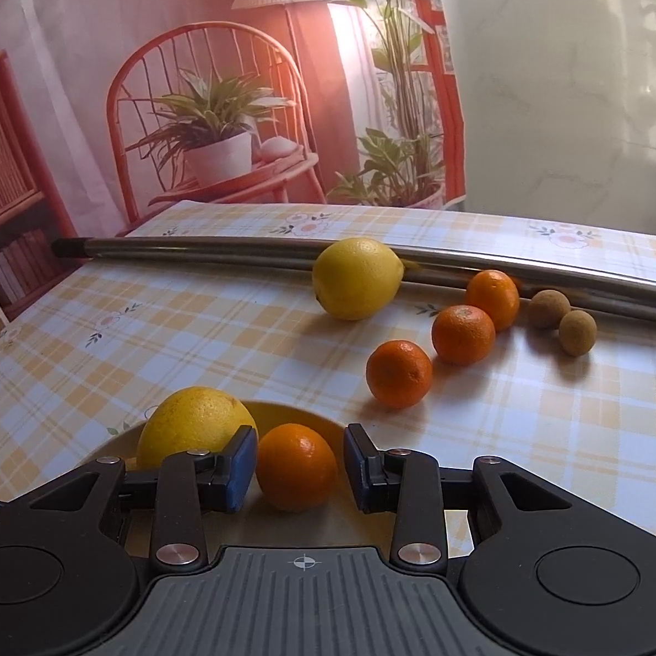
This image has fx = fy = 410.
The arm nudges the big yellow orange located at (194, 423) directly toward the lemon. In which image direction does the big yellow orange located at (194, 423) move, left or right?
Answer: Right.
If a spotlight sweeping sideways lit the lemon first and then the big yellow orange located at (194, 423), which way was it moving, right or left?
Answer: Left.
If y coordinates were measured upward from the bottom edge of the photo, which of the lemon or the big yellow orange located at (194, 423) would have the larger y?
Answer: The lemon.
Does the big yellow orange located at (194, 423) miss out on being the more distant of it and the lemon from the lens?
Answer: Yes.
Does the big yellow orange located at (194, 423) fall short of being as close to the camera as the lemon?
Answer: No.
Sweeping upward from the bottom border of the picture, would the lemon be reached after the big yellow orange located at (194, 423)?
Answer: Yes.
